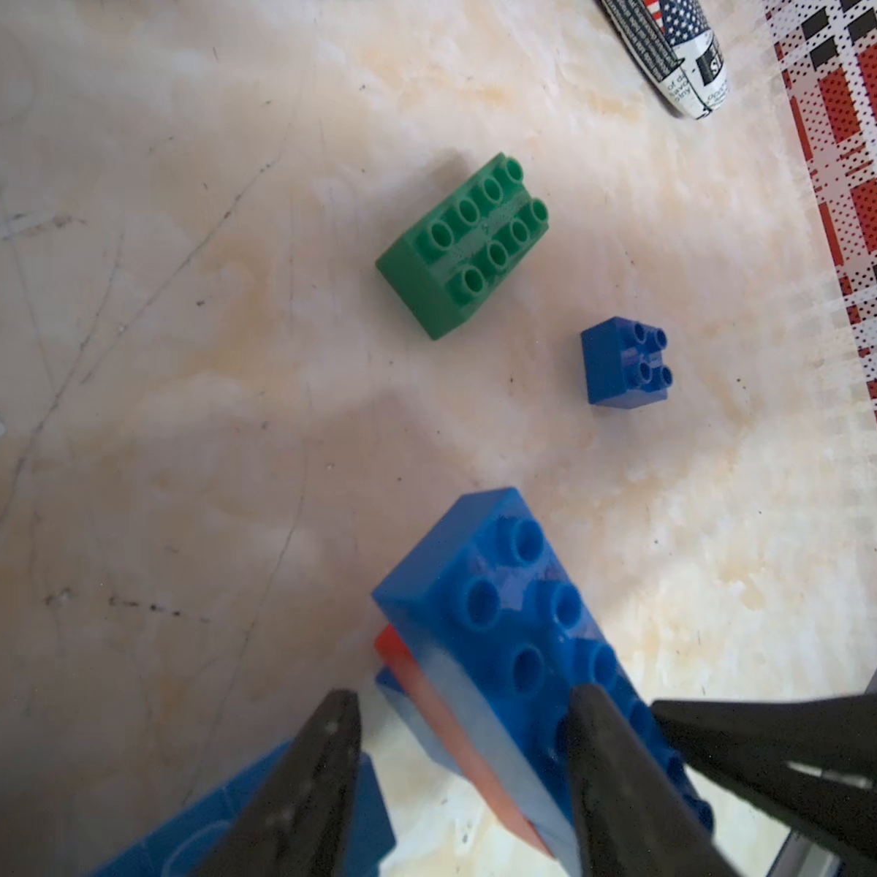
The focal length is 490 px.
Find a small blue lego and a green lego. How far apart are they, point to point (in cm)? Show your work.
Small blue lego: pixel (625, 364), depth ≈ 20.7 cm
Green lego: pixel (464, 243), depth ≈ 16.2 cm
Difference in the image plane ≈ 7.5 cm
Depth difference = 20.7 − 16.2 = 4.5 cm
Distance = √(difference in the image plane² + depth difference²) = √(7.5² + 4.5²) = 8.7 cm
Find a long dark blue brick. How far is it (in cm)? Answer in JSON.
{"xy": [517, 607], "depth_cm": 10.0}
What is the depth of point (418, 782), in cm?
14.0
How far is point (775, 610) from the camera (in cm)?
28.5
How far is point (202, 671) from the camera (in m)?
0.114
